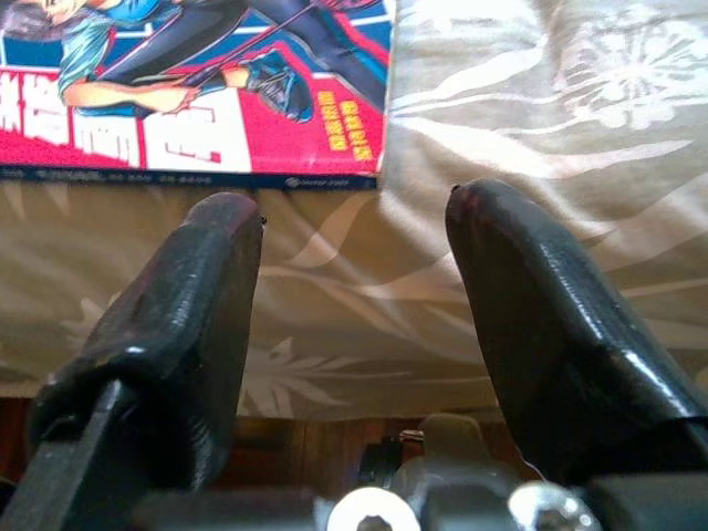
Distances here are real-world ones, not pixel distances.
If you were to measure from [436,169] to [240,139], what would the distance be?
0.080m

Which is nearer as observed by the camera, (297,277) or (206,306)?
(206,306)

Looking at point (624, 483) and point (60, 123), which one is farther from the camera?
point (60, 123)

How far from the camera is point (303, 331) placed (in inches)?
8.00

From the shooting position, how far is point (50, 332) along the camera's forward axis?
0.221m

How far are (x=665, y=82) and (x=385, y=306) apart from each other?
146mm

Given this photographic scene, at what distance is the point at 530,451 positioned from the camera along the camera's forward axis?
0.072m

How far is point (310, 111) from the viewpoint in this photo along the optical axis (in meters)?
0.178

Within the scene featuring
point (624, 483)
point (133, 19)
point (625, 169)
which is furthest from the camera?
point (133, 19)

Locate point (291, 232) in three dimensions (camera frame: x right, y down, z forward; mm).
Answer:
(-25, -13, 183)

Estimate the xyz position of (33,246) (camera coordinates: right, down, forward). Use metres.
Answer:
(-0.144, -0.008, 0.199)

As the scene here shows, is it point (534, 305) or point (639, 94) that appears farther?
point (639, 94)

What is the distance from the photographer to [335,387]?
10.73 inches

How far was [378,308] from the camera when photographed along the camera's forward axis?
0.625ft

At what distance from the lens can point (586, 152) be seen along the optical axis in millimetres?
173

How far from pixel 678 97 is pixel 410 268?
0.126 meters

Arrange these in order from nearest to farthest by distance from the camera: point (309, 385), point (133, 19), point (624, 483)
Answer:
point (624, 483)
point (133, 19)
point (309, 385)

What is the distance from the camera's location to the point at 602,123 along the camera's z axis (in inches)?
6.88

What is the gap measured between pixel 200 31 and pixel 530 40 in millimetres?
146

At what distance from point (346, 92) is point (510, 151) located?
0.230 feet

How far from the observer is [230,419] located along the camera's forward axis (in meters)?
0.074

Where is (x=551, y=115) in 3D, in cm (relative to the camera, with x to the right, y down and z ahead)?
(8.2, -6.0, 17.8)

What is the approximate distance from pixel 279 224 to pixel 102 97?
9.8 centimetres
